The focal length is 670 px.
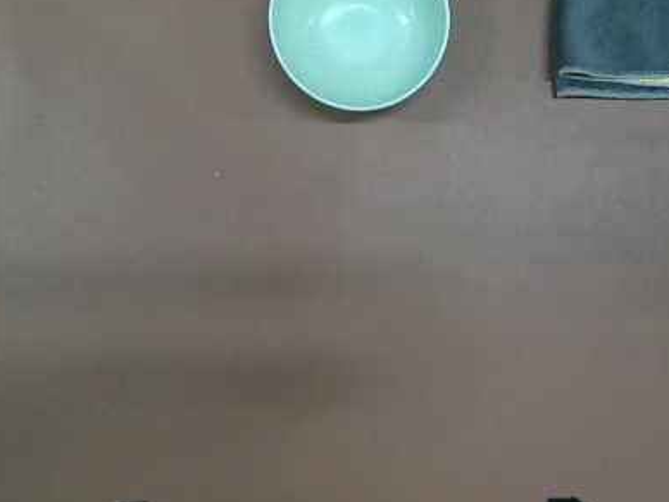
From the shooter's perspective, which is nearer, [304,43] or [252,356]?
[304,43]

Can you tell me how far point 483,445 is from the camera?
0.559 metres

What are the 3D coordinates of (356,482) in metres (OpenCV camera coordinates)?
(0.019, 0.200, 0.572)

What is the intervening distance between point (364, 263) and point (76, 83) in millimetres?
283

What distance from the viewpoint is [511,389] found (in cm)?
55.4

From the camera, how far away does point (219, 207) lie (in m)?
0.572

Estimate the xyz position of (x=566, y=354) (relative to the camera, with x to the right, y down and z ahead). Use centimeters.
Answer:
(19.6, 8.8, 54.8)

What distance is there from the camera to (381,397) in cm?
56.6

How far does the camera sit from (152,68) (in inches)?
22.48

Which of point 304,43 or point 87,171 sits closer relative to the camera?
point 304,43

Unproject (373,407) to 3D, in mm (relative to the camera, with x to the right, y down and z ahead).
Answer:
(34, 134, 567)

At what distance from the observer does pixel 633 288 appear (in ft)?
1.770

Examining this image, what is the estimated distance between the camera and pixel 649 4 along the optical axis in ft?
1.689

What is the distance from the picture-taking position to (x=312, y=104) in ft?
1.834

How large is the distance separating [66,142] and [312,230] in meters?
0.220

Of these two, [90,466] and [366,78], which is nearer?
[366,78]

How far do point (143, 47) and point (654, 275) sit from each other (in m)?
0.466

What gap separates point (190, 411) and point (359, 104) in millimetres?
296

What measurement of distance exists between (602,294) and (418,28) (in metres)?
0.265

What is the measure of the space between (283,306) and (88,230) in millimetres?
177

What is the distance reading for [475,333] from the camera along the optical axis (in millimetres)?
555
